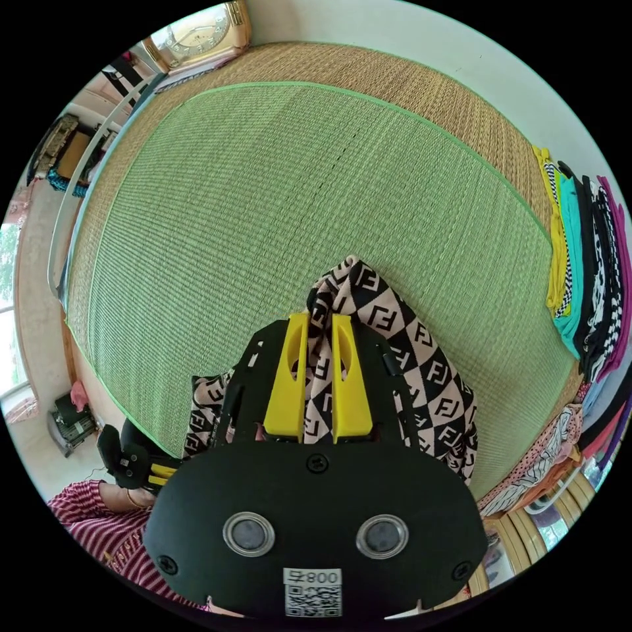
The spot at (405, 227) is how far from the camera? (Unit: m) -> The distance from the camera to the spot at (405, 227) is 0.134 metres.
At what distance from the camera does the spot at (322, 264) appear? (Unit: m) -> The image puts the spot at (322, 264) at a depth of 0.144 metres.
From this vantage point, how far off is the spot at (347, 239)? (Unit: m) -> The distance between the camera and the spot at (347, 239) comes out to 0.140 metres.
